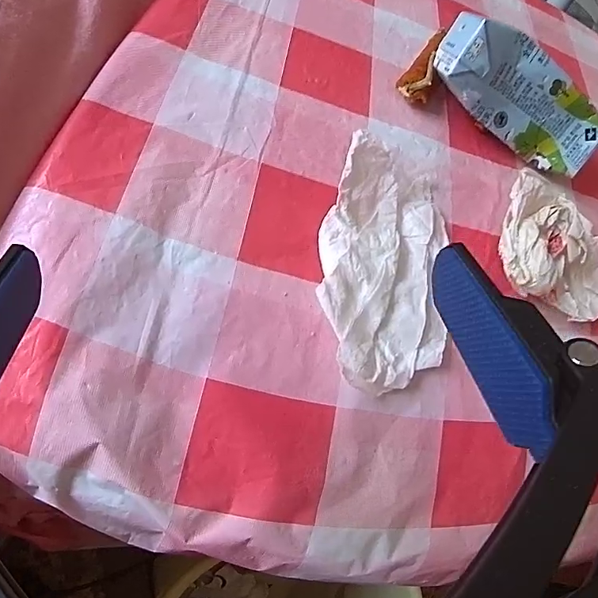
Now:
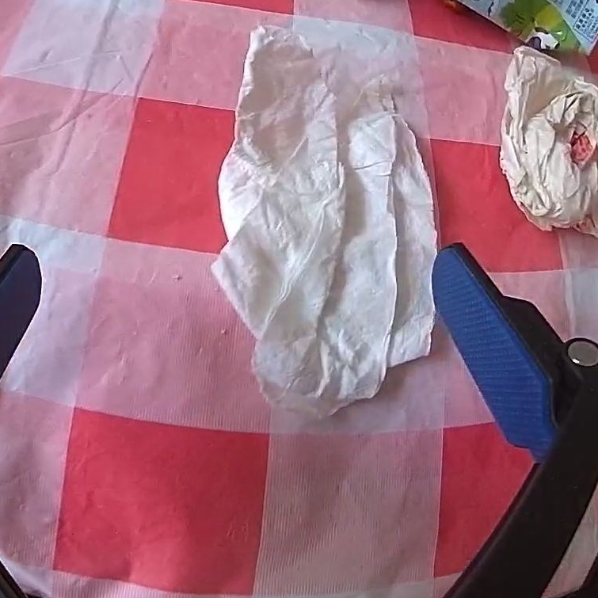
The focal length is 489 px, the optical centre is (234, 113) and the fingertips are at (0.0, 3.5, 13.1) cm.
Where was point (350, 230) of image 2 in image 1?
[399, 277]
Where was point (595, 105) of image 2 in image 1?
[569, 216]
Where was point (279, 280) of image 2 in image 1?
[356, 303]
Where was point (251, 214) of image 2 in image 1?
[342, 257]
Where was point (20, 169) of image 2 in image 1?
[173, 200]
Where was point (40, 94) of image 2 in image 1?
[188, 146]
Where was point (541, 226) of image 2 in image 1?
[520, 292]
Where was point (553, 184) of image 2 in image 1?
[533, 265]
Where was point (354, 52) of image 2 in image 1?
[408, 153]
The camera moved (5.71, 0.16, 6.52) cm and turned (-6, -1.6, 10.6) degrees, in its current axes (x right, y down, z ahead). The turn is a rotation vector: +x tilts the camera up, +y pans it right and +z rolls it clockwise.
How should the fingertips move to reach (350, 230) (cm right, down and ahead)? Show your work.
In image 1: (399, 277)
Lens distortion: too large to triangulate
Depth by eye ≈ 15.3 cm
Right of the camera ≈ 3.8 cm
Down from the camera ≈ 3.8 cm
Offset = (right, down, depth) - fingertips = (3.8, 3.8, 15.3) - (0.0, 3.5, 13.1) = (3.8, 0.3, 2.2) cm
Would closing now pinch that exact spot? no
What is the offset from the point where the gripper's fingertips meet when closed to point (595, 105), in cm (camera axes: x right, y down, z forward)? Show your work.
In image 1: (569, 216)
Lens distortion: too large to triangulate
Depth by eye ≈ 15.9 cm
Right of the camera ≈ 14.7 cm
Down from the camera ≈ -0.3 cm
Offset = (right, down, depth) - fingertips = (14.7, -0.3, 15.9) - (0.0, 3.5, 13.1) = (14.7, -3.8, 2.8) cm
Would closing now pinch that exact spot? no
